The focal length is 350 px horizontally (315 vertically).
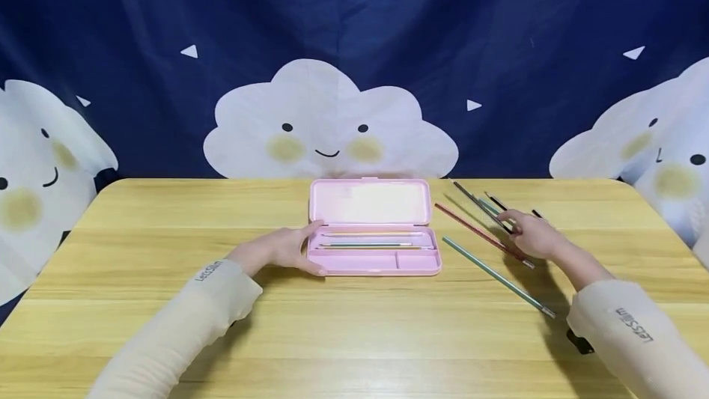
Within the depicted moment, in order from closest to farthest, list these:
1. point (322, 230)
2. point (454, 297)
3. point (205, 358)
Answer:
point (205, 358) < point (454, 297) < point (322, 230)

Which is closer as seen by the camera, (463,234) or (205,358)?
(205,358)

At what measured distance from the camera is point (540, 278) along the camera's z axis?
531 millimetres

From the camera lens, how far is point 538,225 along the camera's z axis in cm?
49.0

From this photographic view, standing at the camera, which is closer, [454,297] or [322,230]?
[454,297]

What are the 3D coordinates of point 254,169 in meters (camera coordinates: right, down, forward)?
(-0.190, -0.063, 0.658)

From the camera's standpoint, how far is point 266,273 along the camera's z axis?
20.69 inches

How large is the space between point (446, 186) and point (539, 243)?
0.736ft

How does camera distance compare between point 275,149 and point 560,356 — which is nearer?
point 560,356

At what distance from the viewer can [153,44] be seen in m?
0.475

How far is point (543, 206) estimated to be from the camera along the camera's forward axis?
24.87 inches

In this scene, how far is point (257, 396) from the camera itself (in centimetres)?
40.7

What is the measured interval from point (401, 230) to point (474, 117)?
242mm

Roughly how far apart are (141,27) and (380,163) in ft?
1.419

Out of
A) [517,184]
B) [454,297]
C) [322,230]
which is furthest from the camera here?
[517,184]

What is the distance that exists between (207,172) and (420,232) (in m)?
0.419

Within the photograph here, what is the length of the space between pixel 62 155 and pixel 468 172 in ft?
2.343

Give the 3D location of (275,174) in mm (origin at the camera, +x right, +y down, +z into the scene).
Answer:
(-152, -54, 663)

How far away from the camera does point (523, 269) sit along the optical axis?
540 millimetres

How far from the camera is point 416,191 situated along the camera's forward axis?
60.0cm

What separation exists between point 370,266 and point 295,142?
0.877 feet

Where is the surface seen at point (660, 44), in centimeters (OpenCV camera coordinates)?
(42.2, -23.9, 49.3)

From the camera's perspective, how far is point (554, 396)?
417 millimetres
